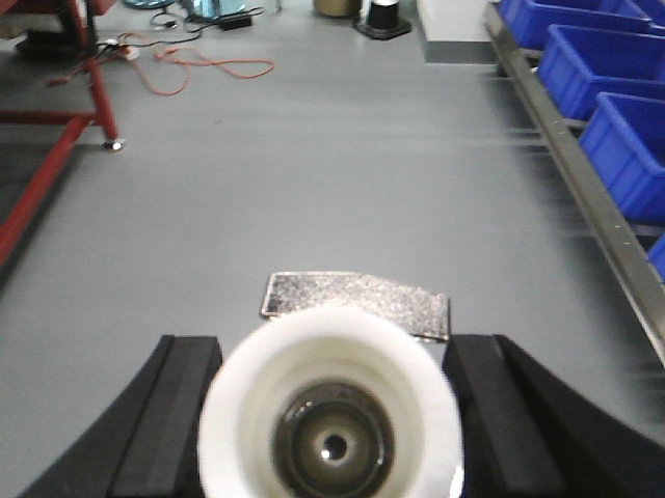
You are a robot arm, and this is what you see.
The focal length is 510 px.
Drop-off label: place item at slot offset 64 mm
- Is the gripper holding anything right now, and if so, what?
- A round white object with a dark, glossy centre
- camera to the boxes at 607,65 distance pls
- 1.79 m.
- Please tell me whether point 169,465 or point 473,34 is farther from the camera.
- Point 473,34.
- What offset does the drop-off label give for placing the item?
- 64 mm
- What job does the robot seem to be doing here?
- Apparently picking up or moving an object
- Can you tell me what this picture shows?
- A gripper with dark jaws holds a round white object over a grey surface, with a speckled flat piece just beyond it, blue bins on the right, and a red frame and cables on the left.
